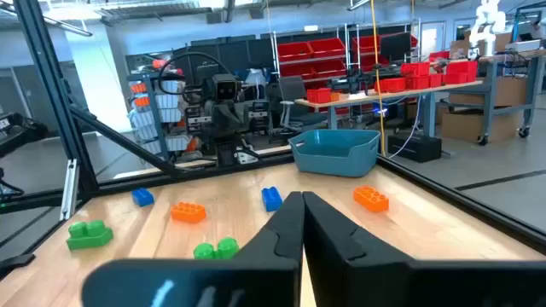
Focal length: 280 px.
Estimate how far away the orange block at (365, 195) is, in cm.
52.2
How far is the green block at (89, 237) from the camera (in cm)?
47.8
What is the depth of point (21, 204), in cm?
68.0
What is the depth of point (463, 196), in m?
0.447
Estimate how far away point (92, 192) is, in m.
0.697
